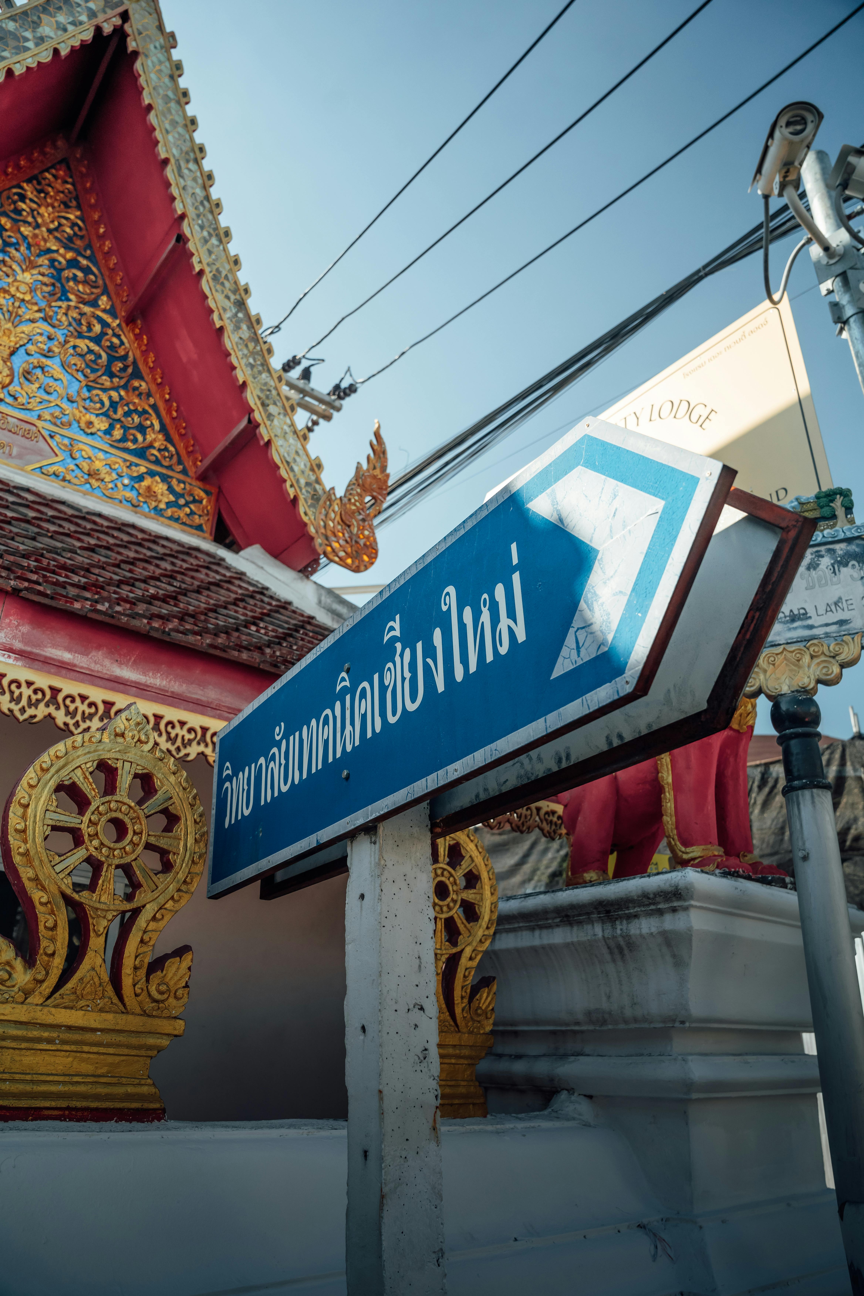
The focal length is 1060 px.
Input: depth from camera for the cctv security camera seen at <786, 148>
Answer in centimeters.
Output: 261.3 centimeters
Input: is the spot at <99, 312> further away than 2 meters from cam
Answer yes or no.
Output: Yes
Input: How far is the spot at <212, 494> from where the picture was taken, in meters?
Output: 3.490 meters
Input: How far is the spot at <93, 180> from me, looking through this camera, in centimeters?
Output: 355.5 centimeters
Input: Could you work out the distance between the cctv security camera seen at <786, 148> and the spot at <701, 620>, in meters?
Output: 2.008 meters
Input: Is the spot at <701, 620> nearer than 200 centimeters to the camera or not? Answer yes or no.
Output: Yes
